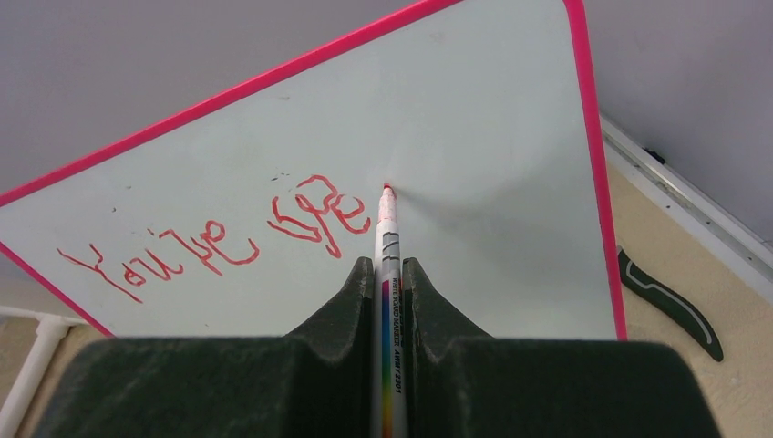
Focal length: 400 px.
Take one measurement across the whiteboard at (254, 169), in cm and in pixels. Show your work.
True span ≈ 27.7 cm
Endpoints: (61, 169), (603, 169)
Span in pixels = 603 − 61 = 542 px
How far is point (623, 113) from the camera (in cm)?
40.5
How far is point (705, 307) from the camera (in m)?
0.297
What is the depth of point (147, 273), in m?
0.250
